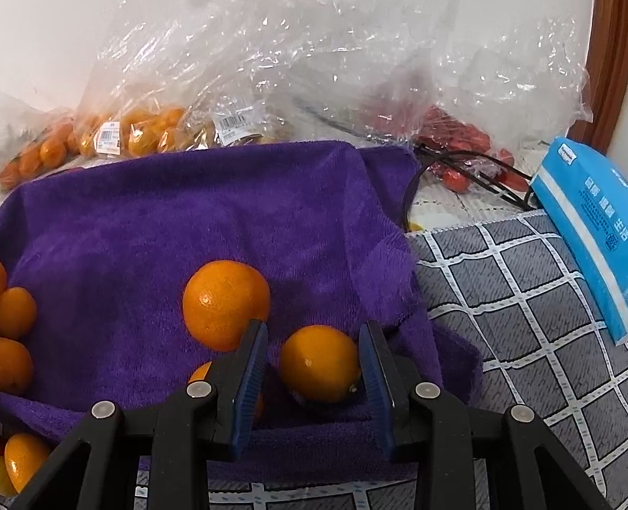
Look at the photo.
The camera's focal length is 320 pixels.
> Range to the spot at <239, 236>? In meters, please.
0.21 m
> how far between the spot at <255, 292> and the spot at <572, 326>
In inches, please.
7 in
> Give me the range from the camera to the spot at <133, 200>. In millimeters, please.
236 mm
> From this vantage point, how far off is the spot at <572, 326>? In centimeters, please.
14 cm
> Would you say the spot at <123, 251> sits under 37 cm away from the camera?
yes
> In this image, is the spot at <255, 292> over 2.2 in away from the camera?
yes
